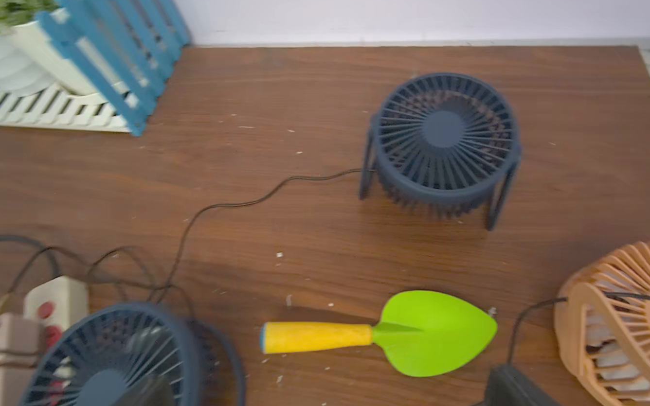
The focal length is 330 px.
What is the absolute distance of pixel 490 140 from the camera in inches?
11.67

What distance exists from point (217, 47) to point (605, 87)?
580mm

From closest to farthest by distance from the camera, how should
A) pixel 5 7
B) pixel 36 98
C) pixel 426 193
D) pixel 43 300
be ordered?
pixel 426 193, pixel 43 300, pixel 5 7, pixel 36 98

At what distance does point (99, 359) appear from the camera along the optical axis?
23.5cm

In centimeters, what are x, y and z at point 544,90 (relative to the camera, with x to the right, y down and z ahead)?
(29.2, -14.0, 44.3)

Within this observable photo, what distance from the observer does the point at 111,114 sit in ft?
1.592

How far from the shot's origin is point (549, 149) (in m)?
0.399

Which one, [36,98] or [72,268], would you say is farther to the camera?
[36,98]

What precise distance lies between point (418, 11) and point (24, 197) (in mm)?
629

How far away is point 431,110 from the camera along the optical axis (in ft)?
1.064

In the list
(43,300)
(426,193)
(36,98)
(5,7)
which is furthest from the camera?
(36,98)

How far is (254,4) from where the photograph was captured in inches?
20.15

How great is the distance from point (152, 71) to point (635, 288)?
2.002 feet

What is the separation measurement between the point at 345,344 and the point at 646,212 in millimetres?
336

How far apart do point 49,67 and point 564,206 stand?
0.666m

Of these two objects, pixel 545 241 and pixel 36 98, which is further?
pixel 36 98

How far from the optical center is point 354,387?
0.302 meters

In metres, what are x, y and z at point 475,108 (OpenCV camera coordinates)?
(0.142, -0.083, 0.313)

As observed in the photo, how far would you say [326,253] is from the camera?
1.201 ft

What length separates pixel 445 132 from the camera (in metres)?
0.307

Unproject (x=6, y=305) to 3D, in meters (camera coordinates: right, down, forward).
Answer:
(-0.387, 0.115, 0.387)

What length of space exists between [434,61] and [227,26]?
343mm
